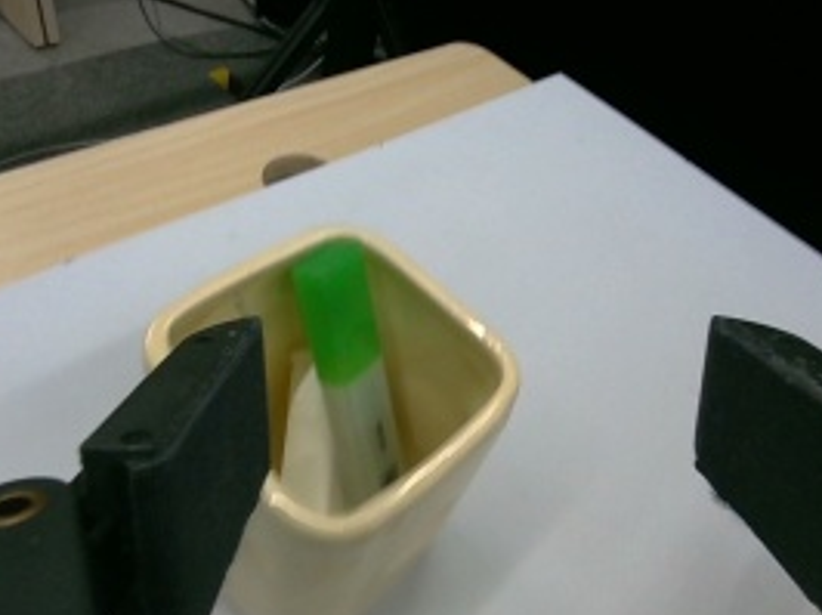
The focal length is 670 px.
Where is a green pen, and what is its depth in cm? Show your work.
Position in the image: (332, 285)
Edge pixels: (321, 377), (385, 365)
Span in pixels = √((385 - 321)² + (377 - 365)²) = 65 px
Physical span ≈ 2.1 cm
Distance = focal length × physical span / span in pixels = 670 × 2.1 / 65 = 21.6 cm
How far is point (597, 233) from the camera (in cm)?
42.1
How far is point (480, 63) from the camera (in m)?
0.572
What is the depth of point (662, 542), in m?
0.292
